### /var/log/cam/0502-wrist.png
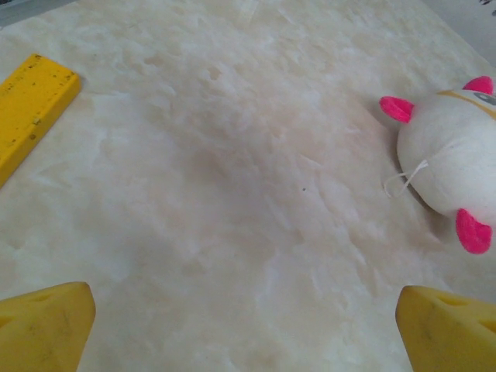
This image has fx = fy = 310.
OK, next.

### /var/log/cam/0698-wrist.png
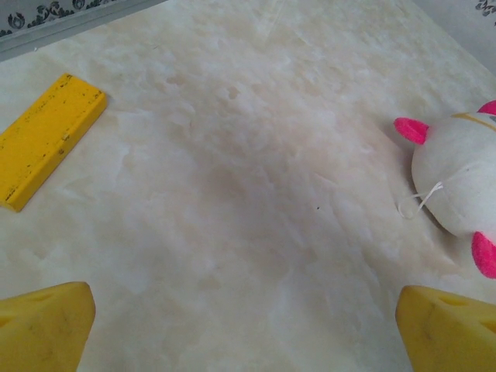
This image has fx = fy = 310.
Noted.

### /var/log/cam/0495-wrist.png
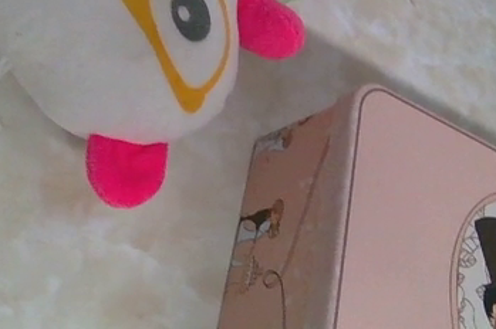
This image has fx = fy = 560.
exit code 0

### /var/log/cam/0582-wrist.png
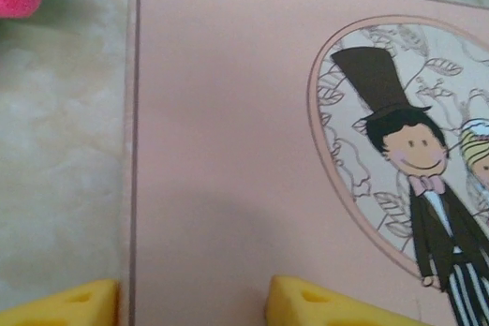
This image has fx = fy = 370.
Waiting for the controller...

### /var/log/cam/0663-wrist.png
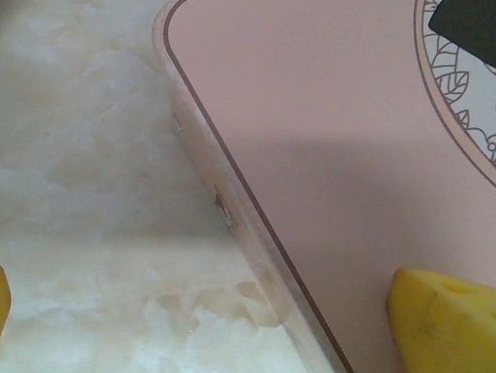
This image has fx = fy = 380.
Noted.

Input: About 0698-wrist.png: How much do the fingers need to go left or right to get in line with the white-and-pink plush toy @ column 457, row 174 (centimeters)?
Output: For the fingers to line up with the white-and-pink plush toy @ column 457, row 174, the hand should shift 16.0 centimeters right.
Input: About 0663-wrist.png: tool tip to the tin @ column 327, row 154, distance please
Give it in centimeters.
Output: The straight-line distance between the gripper tips and the tin @ column 327, row 154 is 4.9 centimeters.
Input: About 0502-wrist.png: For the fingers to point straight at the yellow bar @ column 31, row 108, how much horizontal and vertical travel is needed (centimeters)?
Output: Along its own axes, the gripper should go toward the yellow bar @ column 31, row 108 by 12.4 centimeters left and 3.7 centimeters up.
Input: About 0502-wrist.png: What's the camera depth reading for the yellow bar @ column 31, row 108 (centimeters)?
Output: Relative to the camera, the yellow bar @ column 31, row 108 sits at a depth of 17.5 centimeters.
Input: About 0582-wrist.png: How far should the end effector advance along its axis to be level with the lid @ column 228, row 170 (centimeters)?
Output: Looking down the gripper's axis, the fingertips are behind the lid @ column 228, row 170 by 2.4 centimeters.
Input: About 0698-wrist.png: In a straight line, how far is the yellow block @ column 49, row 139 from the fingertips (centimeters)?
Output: Measured at the fingertips, my distance to the yellow block @ column 49, row 139 is 15.7 centimeters.
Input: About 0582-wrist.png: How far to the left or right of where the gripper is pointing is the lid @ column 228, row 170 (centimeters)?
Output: The left/right gap between the gripper fingers and the lid @ column 228, row 170 measures 0.9 centimeters right.
